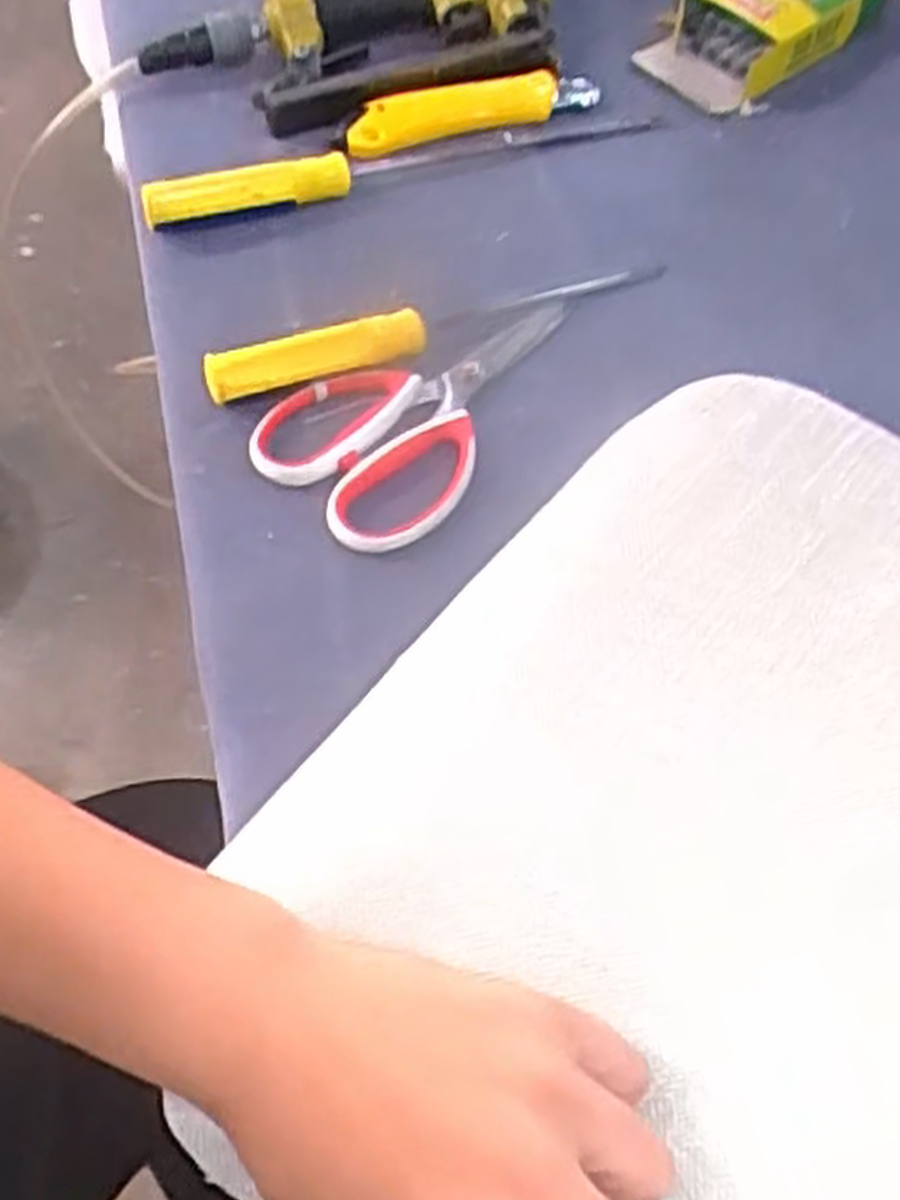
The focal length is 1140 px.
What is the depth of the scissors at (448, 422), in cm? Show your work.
Edge pixels: (253, 430), (559, 326)
True size across the view: about 16.1 cm
Apparent size = sqrt((559 - 253)^2 + (430 - 326)^2) = 323 px
Depth = focal length * true size / apparent size = 1140 * 16.1 / 323 = 56.8 cm
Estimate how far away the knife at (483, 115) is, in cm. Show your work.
Edge pixels: (342, 136), (590, 83)
True size across the view: about 14.8 cm
Apparent size = sqrt((590 - 342)^2 + (136 - 83)^2) = 254 px
Depth = focal length * true size / apparent size = 1140 * 14.8 / 254 = 66.4 cm
